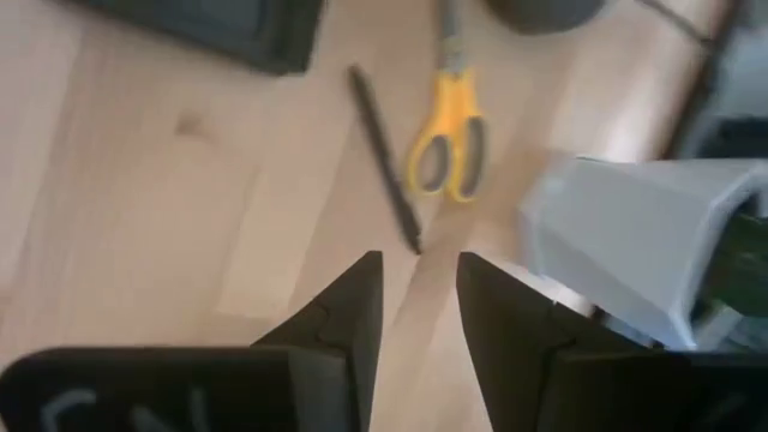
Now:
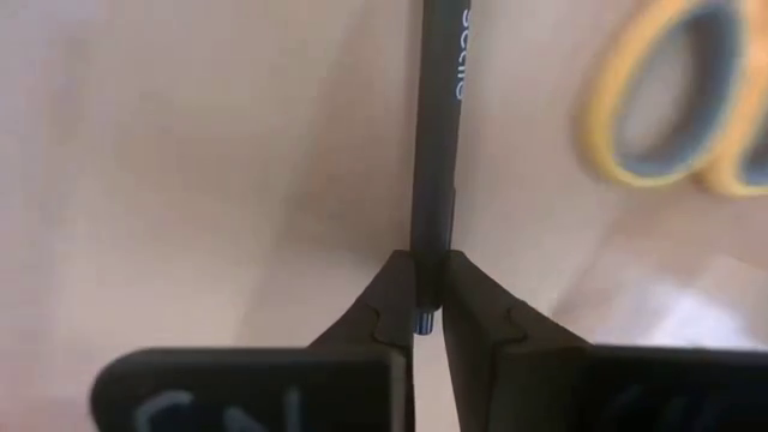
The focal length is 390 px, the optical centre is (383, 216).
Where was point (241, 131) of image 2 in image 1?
[310, 193]
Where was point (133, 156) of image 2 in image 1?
[274, 206]
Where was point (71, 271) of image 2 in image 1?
[246, 253]
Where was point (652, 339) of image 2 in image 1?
hidden
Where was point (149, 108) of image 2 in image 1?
[281, 188]
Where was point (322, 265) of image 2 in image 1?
[336, 241]
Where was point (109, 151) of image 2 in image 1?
[267, 205]
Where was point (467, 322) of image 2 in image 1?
on the gripper
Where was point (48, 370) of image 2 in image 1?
[230, 300]
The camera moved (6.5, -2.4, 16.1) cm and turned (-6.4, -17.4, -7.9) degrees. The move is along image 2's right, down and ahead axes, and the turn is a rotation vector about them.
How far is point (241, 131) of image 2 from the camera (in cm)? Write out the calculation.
Match in image 1: (310, 193)
Lens distortion: small
Without the rotation = (310, 193) rotated by (6.4, 17.4, 7.9) degrees = (436, 147)
Disparity in x = 436 - 241 = 195 px
Pixels from centre = 436 - 383 = 53 px
Depth = (focal length × move right - pixels from centre × move ahead) / disparity = (390 × 6.5 - 53 × 16.1) / 195 = (2535 - 853.3) / 195 = 1681.7 / 195 = 8.6 cm
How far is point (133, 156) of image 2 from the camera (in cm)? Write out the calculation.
Match in image 1: (274, 206)
Lens distortion: small
Without the rotation = (274, 206) rotated by (6.4, 17.4, 7.9) degrees = (400, 157)
Disparity in x = 400 - 133 = 267 px
Pixels from centre = 400 - 383 = 17 px
Depth = (focal length × move right - pixels from centre × move ahead) / disparity = (390 × 6.5 - 17 × 16.1) / 267 = (2535 - 273.7) / 267 = 2261.3 / 267 = 8.5 cm
